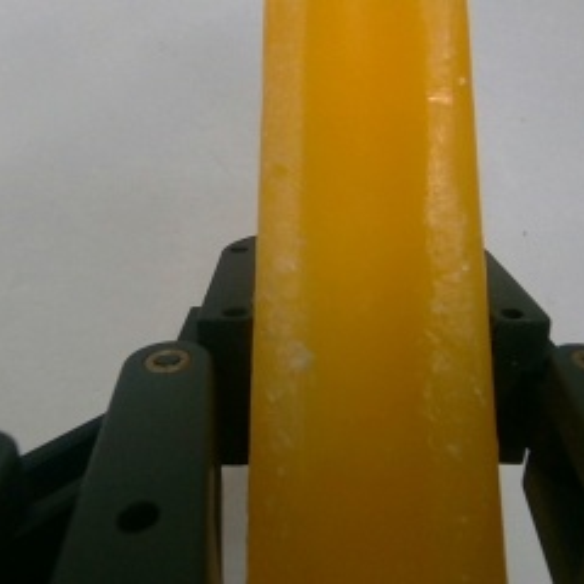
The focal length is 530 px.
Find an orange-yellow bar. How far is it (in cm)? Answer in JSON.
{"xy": [375, 487], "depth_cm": 6.8}
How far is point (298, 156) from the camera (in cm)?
7.9
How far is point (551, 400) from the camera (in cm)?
7.6
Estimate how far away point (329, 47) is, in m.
0.08
